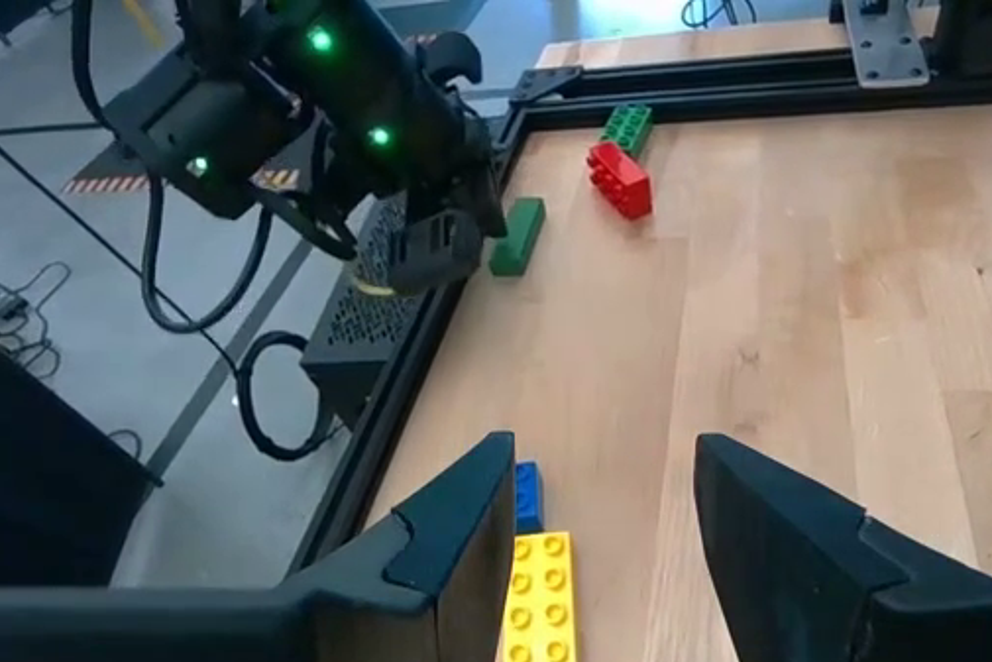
If fog creeps into the image from the bottom edge, which of the red block near (x=621, y=183) or the yellow block near (x=539, y=619) is swallowed first?
A. the yellow block
B. the red block
A. the yellow block

Suppose you skip the yellow block near (x=539, y=619) except when it is farther from the camera than the red block near (x=621, y=183). Do you skip the yellow block near (x=539, y=619)?
A. yes
B. no
A. yes

With +z pointing forward from the camera, does the yellow block near (x=539, y=619) have the greater z coordinate compared with the green block near (x=513, y=252)?
A. no
B. yes
A. no

